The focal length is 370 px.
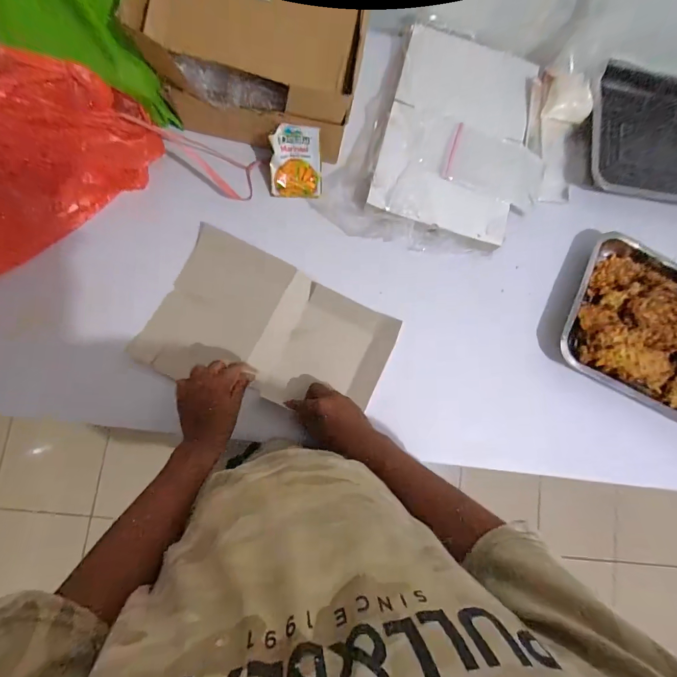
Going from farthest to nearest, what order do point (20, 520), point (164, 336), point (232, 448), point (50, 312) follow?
point (20, 520) > point (50, 312) > point (164, 336) > point (232, 448)

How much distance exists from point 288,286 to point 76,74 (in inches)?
14.05

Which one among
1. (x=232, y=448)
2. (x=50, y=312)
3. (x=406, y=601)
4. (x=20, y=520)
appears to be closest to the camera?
(x=406, y=601)

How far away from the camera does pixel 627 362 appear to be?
59.9cm

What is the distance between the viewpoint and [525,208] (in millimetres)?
644

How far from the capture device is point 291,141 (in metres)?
0.557

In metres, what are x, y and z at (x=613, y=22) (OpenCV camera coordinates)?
(0.433, -0.498, 0.581)

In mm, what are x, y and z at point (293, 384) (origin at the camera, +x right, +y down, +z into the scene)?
(-70, 71, 577)

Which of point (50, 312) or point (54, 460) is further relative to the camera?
point (54, 460)

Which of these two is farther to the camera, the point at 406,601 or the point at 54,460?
the point at 54,460

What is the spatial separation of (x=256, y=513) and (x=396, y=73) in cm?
69.9

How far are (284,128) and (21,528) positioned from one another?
1.441 metres

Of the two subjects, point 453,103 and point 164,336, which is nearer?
point 164,336

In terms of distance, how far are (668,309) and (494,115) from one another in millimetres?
424

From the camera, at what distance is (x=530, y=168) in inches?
25.16

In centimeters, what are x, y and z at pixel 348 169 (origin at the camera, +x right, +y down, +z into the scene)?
(1.7, -28.2, 61.8)

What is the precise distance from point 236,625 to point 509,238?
25.69 inches

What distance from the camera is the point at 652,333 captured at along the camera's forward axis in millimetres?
589

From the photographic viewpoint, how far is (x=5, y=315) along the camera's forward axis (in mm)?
670

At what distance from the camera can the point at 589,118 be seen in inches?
24.92

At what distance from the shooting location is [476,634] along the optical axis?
177 mm

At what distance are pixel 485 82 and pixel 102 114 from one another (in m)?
0.596

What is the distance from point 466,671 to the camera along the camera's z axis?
6.22 inches
